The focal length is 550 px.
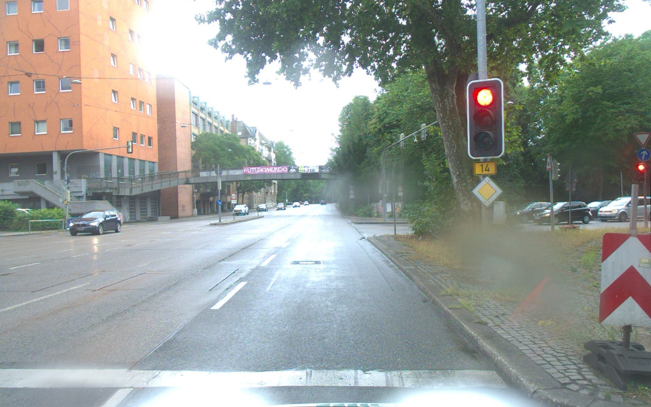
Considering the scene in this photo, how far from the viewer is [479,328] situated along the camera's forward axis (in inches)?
250

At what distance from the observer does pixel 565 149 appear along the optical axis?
60.3m

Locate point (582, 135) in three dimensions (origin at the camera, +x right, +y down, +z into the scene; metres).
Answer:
(26.01, -6.39, 56.57)

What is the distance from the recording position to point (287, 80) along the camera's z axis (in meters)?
25.2

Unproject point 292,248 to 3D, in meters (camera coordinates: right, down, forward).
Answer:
(-1.34, 1.62, 19.27)

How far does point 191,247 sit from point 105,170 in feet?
141

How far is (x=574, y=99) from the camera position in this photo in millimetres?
59728

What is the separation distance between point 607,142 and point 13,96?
199 feet

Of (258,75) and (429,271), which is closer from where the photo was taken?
(429,271)

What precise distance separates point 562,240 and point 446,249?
5702 mm

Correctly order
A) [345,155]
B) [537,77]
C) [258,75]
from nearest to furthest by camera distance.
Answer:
[258,75]
[537,77]
[345,155]

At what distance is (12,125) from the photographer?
56404 mm

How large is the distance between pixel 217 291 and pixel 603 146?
53561 mm

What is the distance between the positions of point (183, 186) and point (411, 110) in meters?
39.3

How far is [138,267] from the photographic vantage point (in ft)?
45.4

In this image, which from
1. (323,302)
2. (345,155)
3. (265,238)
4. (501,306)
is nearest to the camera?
(501,306)

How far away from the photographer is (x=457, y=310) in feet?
24.6

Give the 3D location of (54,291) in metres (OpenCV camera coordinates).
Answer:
(-5.03, 1.58, 9.95)

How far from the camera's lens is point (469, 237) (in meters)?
20.7

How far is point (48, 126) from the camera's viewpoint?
55.6m

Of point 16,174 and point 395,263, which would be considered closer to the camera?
point 395,263

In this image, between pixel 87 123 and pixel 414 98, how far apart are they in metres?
33.2

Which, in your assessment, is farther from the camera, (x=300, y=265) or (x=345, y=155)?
(x=345, y=155)
